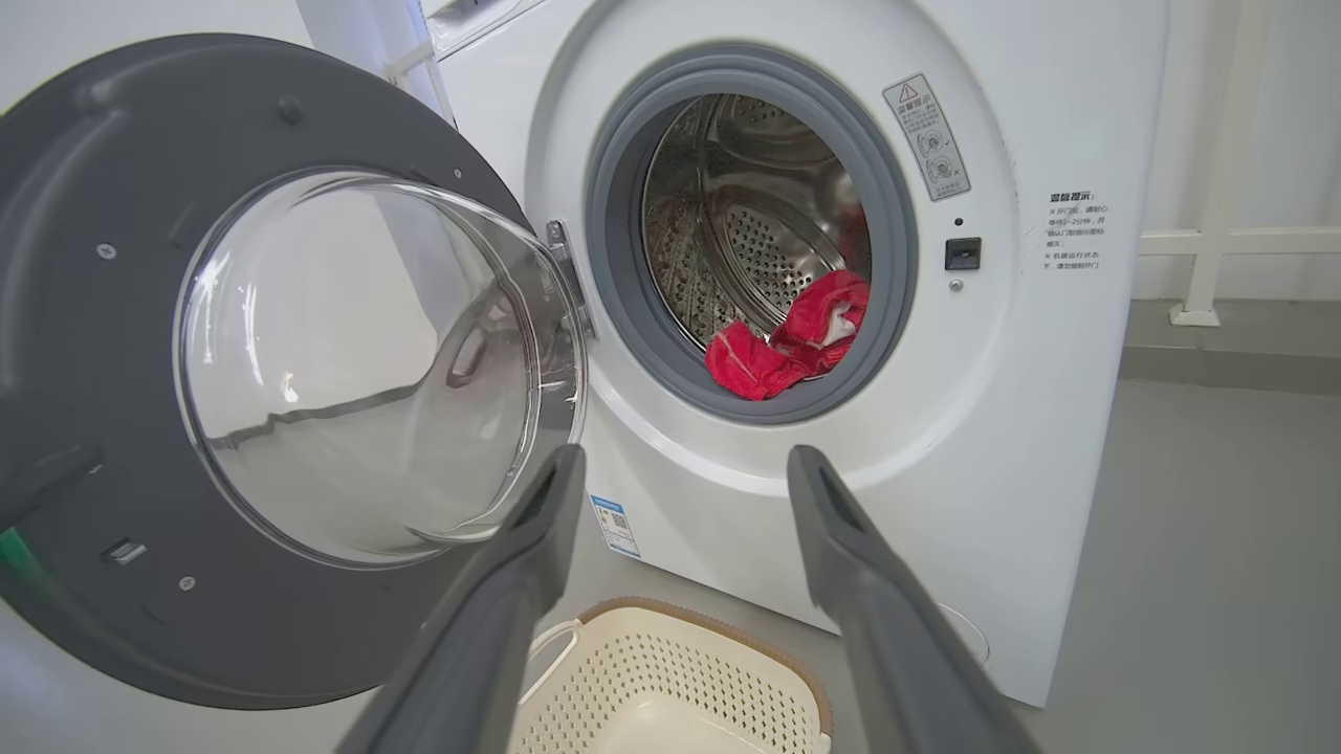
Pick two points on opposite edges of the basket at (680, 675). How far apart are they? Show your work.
Actual size ~ 25.2 cm
Edges: (541, 675), (811, 675)
Size in the image = 811 - 541 = 270 px
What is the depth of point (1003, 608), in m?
0.422
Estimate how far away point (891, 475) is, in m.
0.430
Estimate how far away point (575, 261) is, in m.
0.557
